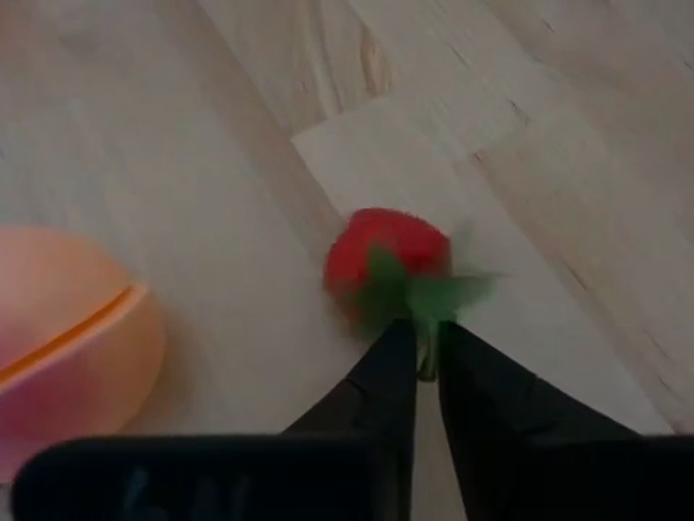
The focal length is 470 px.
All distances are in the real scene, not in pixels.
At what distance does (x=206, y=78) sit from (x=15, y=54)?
0.204 feet

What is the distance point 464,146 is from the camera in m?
0.153

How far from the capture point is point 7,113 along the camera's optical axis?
0.506ft

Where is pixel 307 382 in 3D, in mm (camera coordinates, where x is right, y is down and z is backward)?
(-10, 33, -126)

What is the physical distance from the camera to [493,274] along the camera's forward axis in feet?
0.452

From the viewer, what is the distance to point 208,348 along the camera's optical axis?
5.09 inches

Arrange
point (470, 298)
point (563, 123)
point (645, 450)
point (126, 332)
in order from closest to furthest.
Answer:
point (645, 450), point (126, 332), point (470, 298), point (563, 123)

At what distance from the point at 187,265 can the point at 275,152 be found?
1.75 inches

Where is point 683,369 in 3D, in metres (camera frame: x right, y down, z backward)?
(0.098, 0.032, -0.128)

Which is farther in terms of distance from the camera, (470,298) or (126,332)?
(470,298)

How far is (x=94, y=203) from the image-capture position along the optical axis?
144 mm

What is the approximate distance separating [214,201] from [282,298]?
1.46 inches

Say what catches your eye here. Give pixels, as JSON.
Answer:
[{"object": "tiny red strawberry", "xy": [382, 253]}]

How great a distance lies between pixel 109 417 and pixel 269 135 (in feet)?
0.306

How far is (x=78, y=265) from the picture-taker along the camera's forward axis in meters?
0.102

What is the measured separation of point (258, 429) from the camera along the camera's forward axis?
0.122 meters

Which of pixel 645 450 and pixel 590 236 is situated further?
pixel 590 236

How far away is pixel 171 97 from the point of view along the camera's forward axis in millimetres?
158
